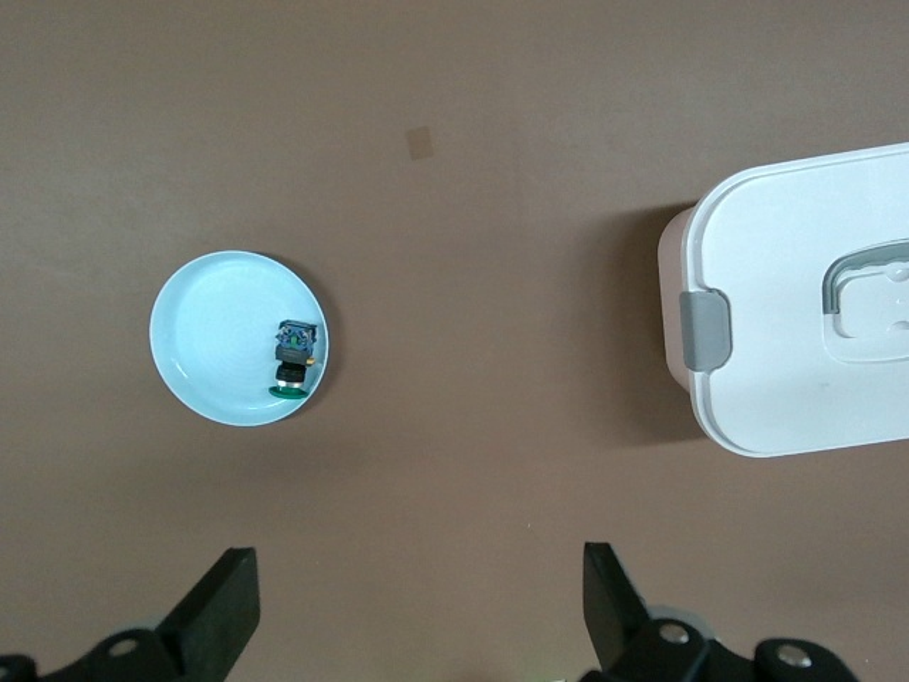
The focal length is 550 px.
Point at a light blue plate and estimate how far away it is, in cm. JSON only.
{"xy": [219, 311], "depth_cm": 58.3}
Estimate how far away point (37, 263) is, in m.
0.574
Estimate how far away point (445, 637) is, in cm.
65.9
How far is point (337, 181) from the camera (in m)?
0.561
